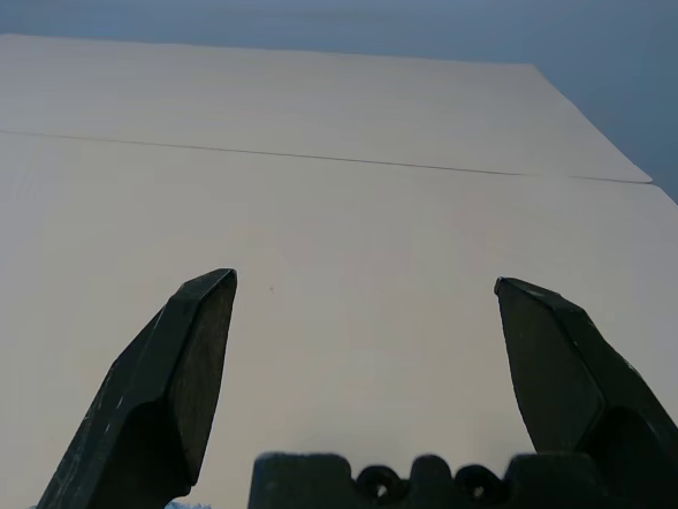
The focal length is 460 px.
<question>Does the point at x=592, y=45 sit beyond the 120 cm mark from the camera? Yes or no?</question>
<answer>No</answer>
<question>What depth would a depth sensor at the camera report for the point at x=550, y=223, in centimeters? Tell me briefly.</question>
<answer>Maybe 32.0 cm.</answer>
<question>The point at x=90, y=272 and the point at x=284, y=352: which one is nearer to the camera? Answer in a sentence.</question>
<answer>That would be the point at x=284, y=352.</answer>
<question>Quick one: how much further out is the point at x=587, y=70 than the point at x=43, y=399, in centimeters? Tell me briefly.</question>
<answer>Something like 53.9 cm.</answer>
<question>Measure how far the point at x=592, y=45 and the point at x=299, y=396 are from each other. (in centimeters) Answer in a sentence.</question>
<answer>I get 77.7 cm.</answer>
